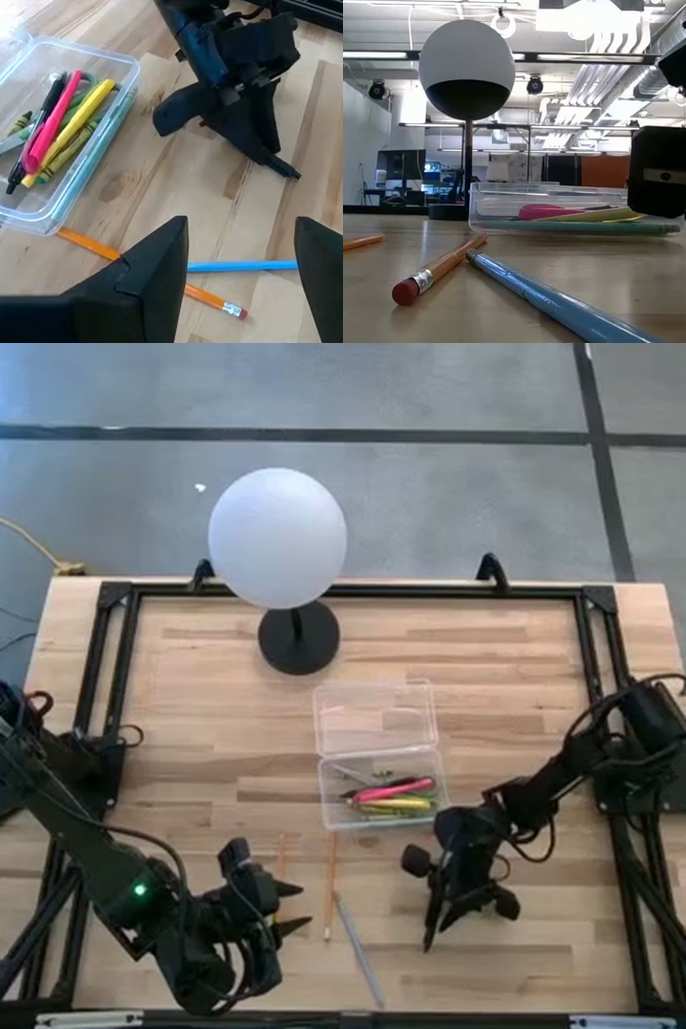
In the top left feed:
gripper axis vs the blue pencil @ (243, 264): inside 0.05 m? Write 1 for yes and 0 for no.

0

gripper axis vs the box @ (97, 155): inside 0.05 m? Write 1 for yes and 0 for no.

0

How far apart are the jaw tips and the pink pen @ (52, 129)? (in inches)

The fingertips are 11 in from the pink pen @ (52, 129).

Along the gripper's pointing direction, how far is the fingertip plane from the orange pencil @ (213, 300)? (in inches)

The orange pencil @ (213, 300) is 5 in ahead.

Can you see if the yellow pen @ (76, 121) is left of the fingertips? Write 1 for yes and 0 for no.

1

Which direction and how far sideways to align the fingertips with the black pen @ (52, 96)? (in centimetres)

Looks like 18 cm to the left.

